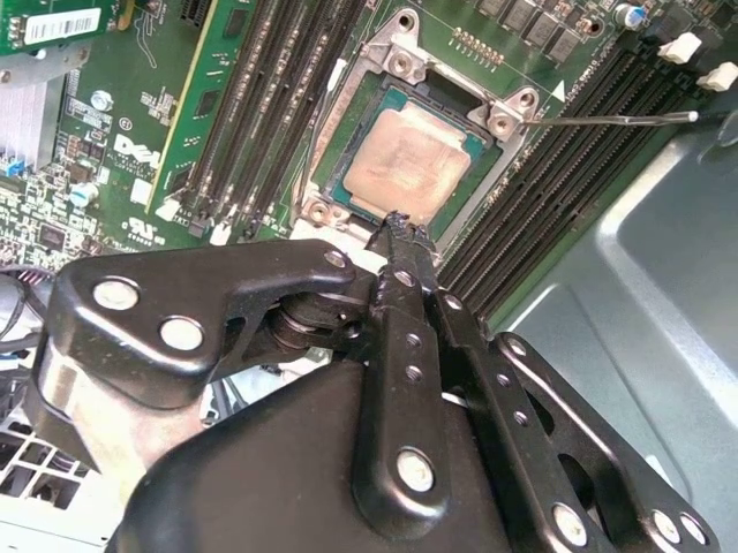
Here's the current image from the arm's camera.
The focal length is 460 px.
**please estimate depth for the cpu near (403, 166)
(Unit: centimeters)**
Estimated at 18.8cm.

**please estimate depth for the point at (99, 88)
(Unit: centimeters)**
Estimated at 18.0cm.

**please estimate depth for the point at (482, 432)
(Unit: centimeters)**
Estimated at 8.4cm.

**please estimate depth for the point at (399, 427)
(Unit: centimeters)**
Estimated at 6.7cm.

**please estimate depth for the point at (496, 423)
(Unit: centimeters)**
Estimated at 8.1cm.

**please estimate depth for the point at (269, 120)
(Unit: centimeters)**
Estimated at 18.4cm.

